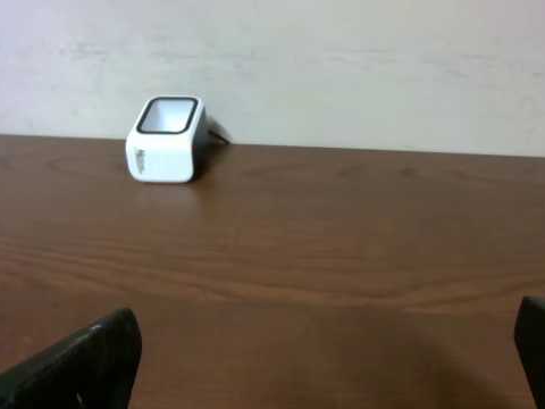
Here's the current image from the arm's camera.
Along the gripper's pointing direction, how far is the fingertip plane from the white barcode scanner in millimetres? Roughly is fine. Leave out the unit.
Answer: 398
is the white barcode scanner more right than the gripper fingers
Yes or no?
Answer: No.
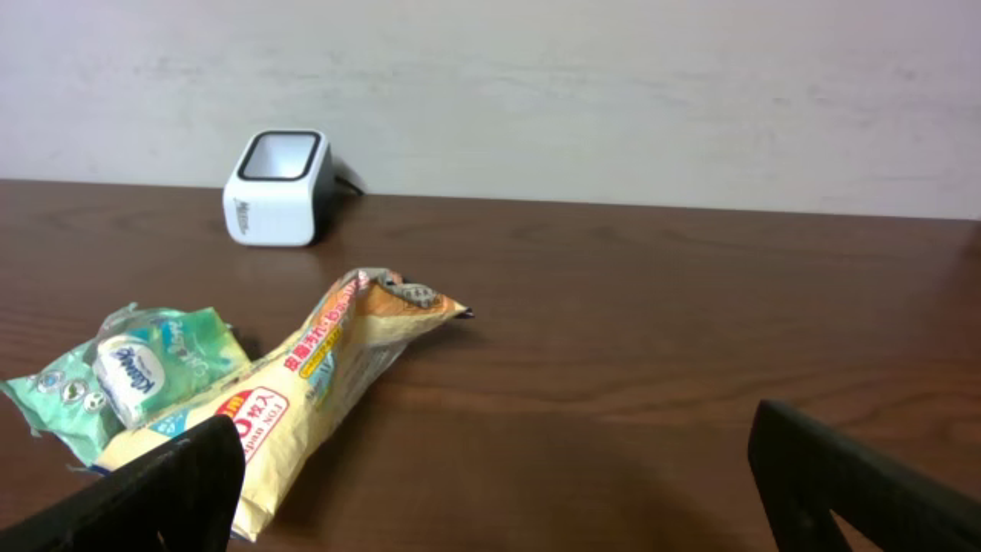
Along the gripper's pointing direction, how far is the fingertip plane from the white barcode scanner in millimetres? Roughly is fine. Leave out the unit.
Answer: 398
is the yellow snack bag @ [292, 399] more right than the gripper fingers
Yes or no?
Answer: No.
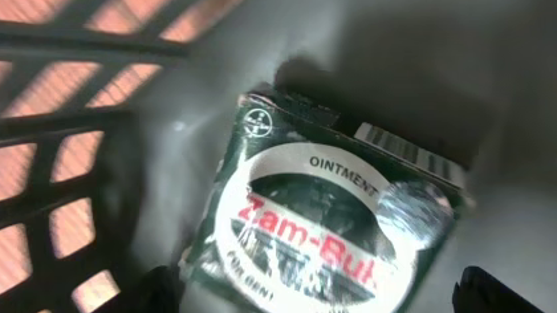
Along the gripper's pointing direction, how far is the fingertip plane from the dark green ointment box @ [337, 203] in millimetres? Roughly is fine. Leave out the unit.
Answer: 23
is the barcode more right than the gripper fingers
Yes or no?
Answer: Yes.
